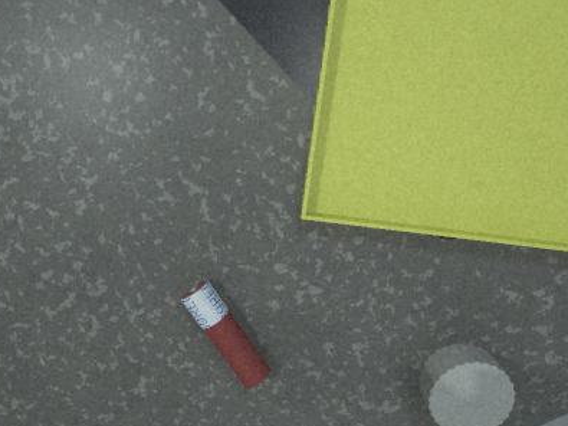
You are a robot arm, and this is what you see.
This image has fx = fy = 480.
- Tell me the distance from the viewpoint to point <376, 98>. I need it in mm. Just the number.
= 247
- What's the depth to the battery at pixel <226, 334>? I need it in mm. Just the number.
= 260
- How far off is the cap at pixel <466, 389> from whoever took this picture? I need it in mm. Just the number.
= 261
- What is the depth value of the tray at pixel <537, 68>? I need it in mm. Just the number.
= 244
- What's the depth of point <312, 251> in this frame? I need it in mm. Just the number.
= 268
